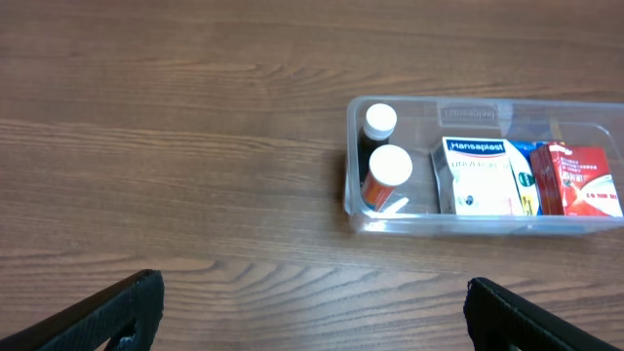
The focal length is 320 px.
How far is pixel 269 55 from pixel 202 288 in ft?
1.095

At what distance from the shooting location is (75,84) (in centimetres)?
43.6

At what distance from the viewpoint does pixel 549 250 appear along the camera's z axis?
0.374 metres

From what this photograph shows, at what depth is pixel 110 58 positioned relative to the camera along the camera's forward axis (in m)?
0.456

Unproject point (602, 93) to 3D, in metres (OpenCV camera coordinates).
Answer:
(0.437, -0.127, 0.475)

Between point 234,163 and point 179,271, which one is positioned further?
point 234,163

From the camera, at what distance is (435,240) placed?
0.372 metres

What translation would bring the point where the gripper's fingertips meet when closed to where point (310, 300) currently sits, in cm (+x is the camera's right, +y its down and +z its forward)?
(-0.2, 9.9, 24.4)

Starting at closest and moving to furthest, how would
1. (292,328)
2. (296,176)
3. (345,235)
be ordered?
(292,328)
(345,235)
(296,176)

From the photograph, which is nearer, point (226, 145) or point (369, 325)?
point (369, 325)

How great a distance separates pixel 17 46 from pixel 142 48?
178 mm

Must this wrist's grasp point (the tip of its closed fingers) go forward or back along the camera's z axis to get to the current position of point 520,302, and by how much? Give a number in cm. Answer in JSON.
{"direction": "back", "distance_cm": 2.0}

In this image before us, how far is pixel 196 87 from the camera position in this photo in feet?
1.454

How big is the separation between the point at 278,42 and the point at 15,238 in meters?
0.414

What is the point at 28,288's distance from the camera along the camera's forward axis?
1.083 ft

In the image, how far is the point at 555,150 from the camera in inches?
13.75

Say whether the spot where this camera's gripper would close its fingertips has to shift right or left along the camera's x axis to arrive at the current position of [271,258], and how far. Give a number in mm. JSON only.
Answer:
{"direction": "left", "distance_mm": 46}

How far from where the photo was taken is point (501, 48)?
19.76 inches

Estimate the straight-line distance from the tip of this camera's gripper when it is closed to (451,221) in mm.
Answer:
240

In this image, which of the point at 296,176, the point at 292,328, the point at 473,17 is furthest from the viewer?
the point at 473,17

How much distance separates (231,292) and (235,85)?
0.276 meters

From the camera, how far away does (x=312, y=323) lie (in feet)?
1.083

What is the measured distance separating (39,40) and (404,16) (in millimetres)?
562

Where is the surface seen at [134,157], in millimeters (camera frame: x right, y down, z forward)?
(-226, -24, 396)

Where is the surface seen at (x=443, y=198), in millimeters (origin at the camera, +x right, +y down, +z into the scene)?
(156, 26, 381)

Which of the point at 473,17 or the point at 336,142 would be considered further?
the point at 473,17

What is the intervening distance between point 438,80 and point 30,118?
1.849 feet
